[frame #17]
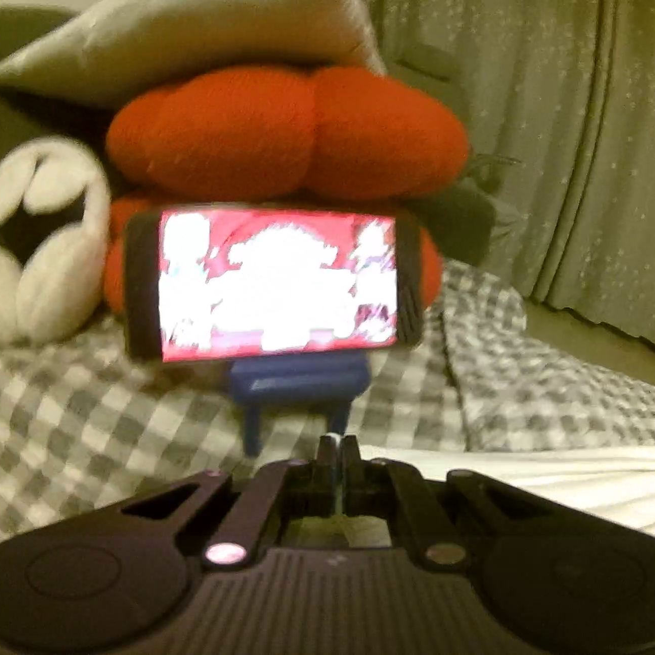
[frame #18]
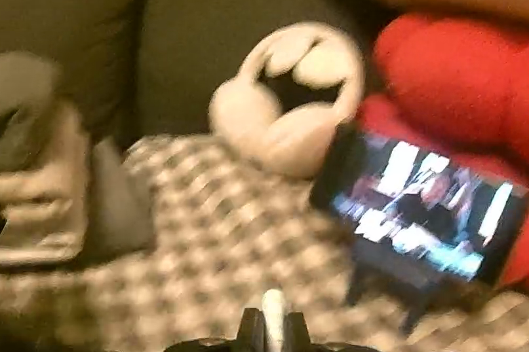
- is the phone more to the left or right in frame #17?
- Left
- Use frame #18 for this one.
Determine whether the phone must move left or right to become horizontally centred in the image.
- Left
